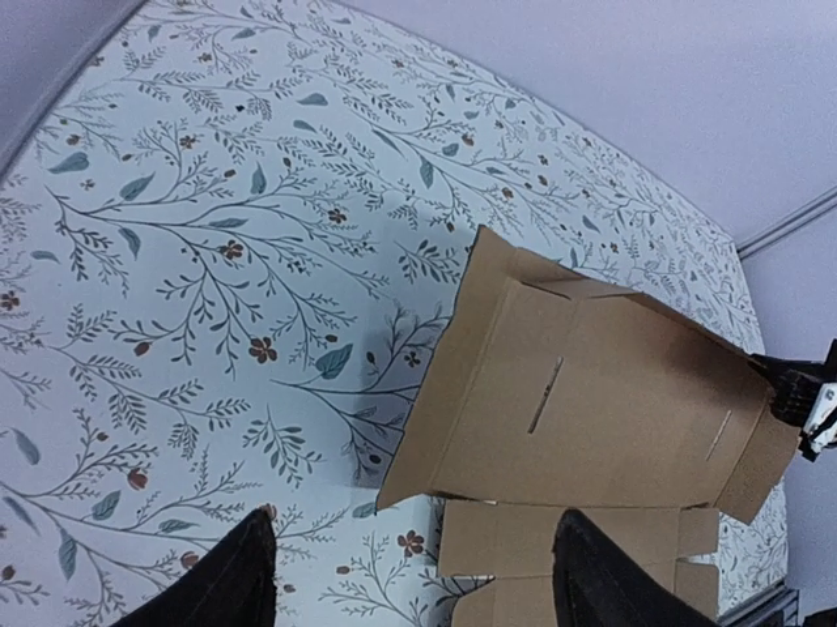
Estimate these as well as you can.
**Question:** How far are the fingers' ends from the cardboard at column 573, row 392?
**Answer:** 9.5 inches

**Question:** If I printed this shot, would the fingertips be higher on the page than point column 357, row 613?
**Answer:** yes

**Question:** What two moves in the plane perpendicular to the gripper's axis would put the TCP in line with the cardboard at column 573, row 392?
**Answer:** right by 4.5 inches, down by 3.8 inches

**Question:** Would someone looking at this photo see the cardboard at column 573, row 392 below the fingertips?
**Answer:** no

